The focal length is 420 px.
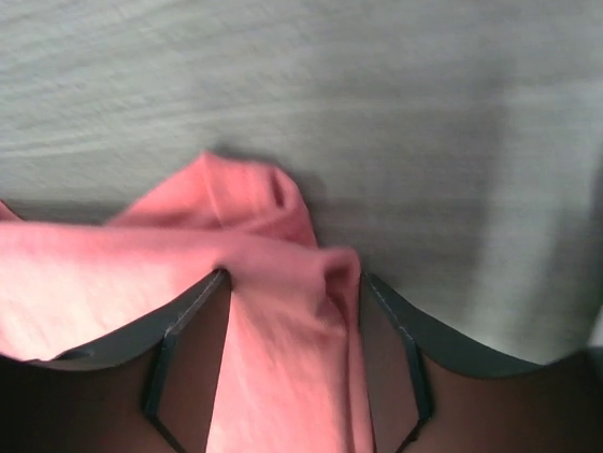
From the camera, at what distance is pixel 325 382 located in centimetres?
14.6

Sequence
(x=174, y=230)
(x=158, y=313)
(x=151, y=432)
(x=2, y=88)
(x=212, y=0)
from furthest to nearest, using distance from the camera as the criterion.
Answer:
(x=2, y=88) > (x=174, y=230) > (x=212, y=0) > (x=158, y=313) > (x=151, y=432)

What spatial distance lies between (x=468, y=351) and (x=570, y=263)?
66mm

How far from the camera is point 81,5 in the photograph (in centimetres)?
16.9

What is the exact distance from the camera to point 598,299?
0.121 metres

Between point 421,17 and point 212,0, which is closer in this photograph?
point 421,17

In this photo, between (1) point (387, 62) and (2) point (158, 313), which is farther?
(1) point (387, 62)

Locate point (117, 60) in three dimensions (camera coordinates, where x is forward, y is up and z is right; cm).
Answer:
(16.9, 6.7, -7.4)

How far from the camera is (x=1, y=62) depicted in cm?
19.9

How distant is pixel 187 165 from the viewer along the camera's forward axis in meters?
0.167

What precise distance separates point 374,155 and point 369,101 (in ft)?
0.055

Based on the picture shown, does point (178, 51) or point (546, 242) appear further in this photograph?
point (178, 51)

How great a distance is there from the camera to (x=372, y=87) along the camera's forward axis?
0.130 m

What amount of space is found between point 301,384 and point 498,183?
94 mm

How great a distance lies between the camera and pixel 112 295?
0.183 m

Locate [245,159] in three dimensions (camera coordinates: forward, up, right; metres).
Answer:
(0.157, 0.025, -0.021)

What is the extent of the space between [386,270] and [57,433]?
0.115 m

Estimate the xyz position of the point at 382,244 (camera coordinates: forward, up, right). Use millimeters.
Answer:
(145, -6, 28)

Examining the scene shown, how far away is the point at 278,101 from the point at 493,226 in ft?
0.265

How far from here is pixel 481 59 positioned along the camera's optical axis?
116 millimetres

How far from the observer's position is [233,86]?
150 mm

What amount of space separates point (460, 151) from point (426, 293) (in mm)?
49

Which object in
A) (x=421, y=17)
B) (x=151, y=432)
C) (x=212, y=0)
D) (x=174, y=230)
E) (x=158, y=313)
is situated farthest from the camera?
(x=174, y=230)
